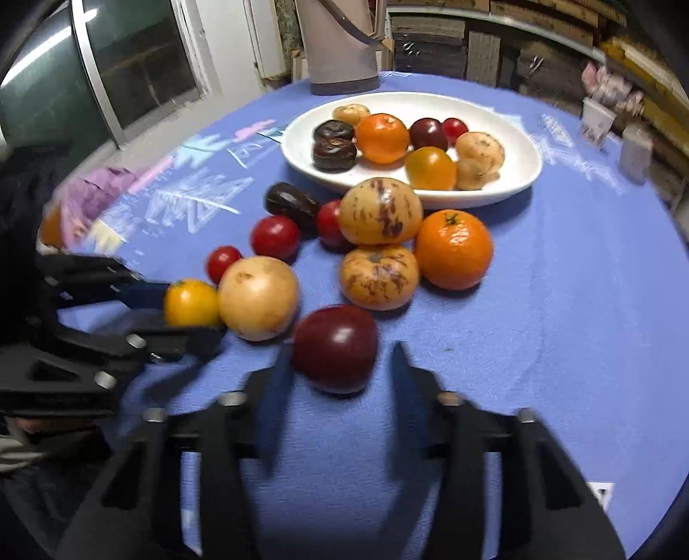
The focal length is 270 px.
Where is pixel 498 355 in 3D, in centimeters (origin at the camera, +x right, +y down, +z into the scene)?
(8.2, 3.7, 11.6)

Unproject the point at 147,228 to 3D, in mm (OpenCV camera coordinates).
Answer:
(-220, -63, 238)

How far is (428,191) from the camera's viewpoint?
14.5 centimetres

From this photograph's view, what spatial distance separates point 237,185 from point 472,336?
255 millimetres

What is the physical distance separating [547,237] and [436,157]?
10.8cm

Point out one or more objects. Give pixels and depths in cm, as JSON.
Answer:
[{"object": "plum", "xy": [335, 348], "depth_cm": 10.0}]

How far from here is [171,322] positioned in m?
0.125

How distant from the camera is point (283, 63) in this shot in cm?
122.6

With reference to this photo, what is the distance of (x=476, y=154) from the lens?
0.176 metres

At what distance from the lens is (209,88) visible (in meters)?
1.027

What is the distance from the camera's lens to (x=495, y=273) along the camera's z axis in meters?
0.147

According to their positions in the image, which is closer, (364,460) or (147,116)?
(364,460)

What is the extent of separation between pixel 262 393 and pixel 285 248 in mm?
96

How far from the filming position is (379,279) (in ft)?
0.395

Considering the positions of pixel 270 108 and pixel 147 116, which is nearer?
pixel 270 108

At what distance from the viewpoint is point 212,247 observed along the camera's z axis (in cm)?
19.5

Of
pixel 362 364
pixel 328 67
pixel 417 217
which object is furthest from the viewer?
pixel 328 67

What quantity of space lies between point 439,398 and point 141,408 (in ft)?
0.541
